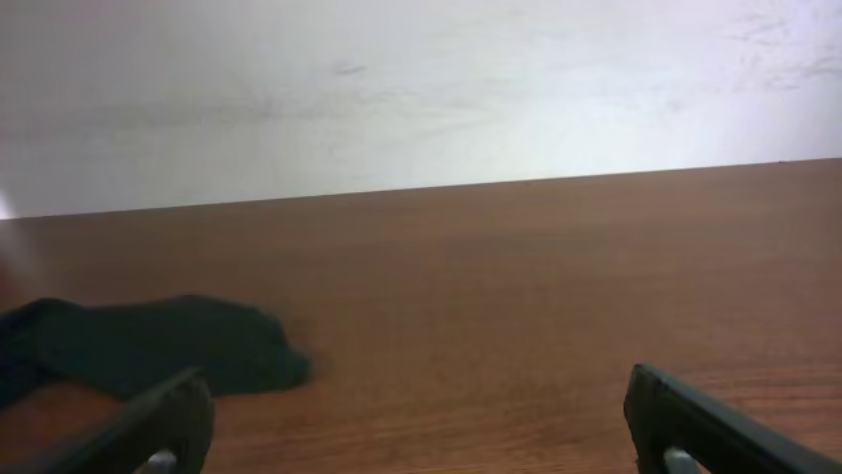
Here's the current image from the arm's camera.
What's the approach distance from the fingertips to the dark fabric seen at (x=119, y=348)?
0.177 metres
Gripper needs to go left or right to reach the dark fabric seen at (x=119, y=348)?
Left
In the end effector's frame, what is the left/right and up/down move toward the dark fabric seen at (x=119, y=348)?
0.227 metres to the left / 0.142 metres down
